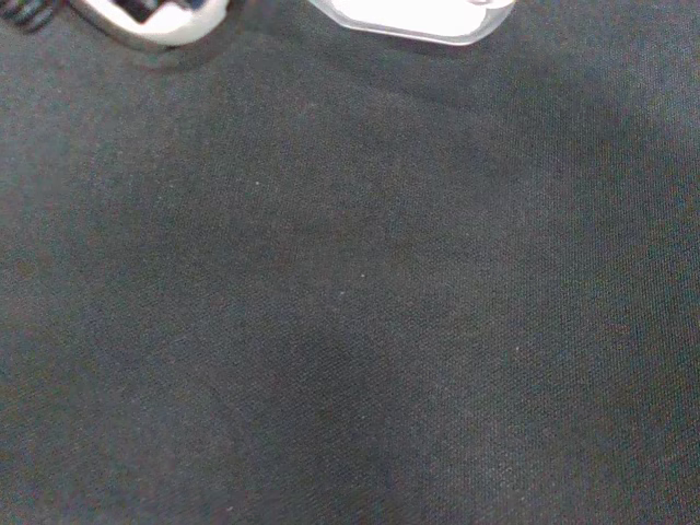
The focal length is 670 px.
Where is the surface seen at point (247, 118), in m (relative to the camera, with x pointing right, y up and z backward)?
(-0.028, 0.039, -0.180)

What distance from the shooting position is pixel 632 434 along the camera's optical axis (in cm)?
14.8

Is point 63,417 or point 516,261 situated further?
point 516,261

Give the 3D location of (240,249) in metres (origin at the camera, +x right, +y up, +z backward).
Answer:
(-0.028, 0.003, -0.163)

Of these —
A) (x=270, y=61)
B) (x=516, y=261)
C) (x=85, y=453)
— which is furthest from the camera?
(x=270, y=61)

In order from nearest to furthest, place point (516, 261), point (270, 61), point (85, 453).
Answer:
point (85, 453) → point (516, 261) → point (270, 61)

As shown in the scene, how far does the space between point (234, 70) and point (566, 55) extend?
0.310 feet

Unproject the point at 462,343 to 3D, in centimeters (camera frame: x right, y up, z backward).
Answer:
(2.5, -1.9, -15.6)

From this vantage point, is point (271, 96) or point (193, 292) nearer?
point (193, 292)

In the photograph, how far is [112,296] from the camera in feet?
0.514

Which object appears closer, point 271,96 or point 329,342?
point 329,342

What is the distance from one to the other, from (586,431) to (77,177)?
0.136 meters

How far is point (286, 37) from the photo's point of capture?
0.192 meters

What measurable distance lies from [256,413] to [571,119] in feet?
0.377

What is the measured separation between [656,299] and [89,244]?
0.137 metres

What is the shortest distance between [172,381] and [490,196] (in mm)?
91

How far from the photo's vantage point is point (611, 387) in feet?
0.501

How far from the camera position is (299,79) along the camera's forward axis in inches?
7.31

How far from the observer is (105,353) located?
0.495 ft

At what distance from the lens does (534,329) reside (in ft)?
0.518

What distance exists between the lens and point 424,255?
0.165 m

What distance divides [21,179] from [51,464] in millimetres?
72

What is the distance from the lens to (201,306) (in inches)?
6.17
